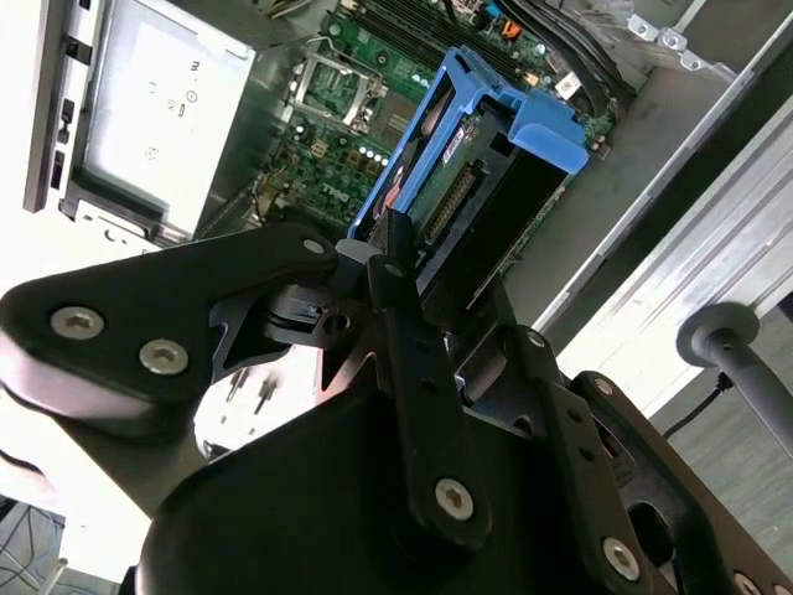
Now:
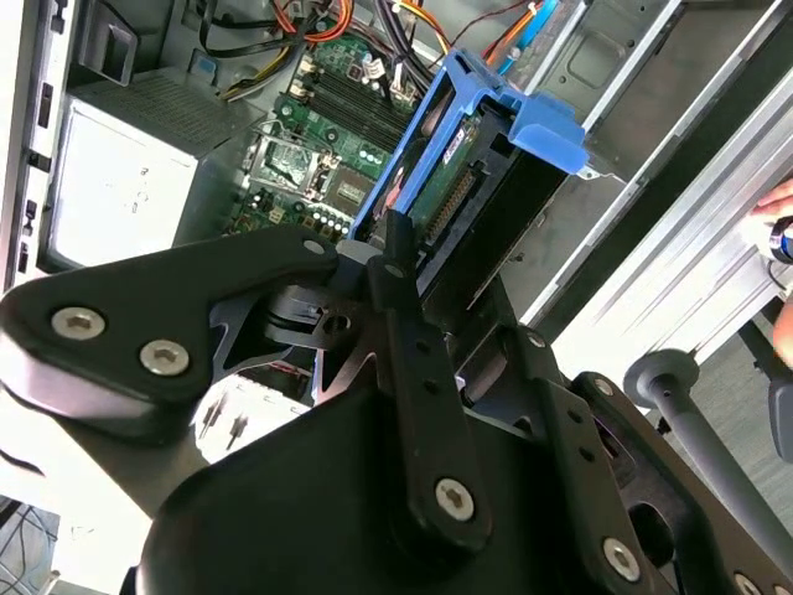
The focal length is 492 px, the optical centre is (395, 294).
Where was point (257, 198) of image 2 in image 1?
[299, 130]
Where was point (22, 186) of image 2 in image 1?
[59, 82]
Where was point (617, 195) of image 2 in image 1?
[725, 89]
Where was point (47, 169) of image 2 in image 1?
[87, 61]
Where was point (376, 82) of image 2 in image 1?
out of view
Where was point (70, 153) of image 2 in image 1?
[112, 43]
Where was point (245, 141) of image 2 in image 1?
[291, 61]
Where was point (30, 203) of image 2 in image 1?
[67, 103]
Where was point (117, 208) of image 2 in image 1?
[162, 112]
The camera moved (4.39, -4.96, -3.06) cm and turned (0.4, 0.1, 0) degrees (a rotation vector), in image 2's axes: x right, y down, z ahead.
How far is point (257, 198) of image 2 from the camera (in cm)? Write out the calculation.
In image 1: (299, 130)
Lens distortion: small
Without the rotation = (299, 130) rotated by (-0.4, -0.1, 0) degrees = (298, 134)
Shift in y = 134 - 198 = -64 px
Pixels from centre = 134 - 294 = -160 px
Depth = (focal length · move down - pixels from centre · move ahead) / shift = (492 · (-4.96) - (-160) · (-3.06)) / (-64) = (-2440.32 - 489.6) / (-64) = -2929.92 / (-64) = 45.8 cm
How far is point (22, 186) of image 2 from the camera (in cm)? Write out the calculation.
In image 1: (59, 82)
Lens distortion: small
Without the rotation = (59, 82) rotated by (-0.4, -0.1, 0) degrees = (59, 86)
Shift in y = 86 - 186 = -100 px
Pixels from centre = 86 - 294 = -208 px
Depth = (focal length · move down - pixels from centre · move ahead) / shift = (492 · (-4.96) - (-208) · (-3.06)) / (-100) = (-2440.32 - 636.48) / (-100) = -3076.8 / (-100) = 30.8 cm
